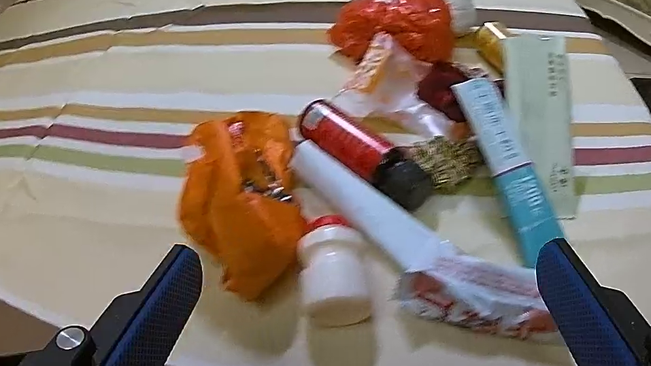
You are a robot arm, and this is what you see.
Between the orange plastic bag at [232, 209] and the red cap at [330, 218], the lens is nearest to the orange plastic bag.
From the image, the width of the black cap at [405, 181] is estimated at 24 mm.
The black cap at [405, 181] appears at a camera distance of 175 mm.
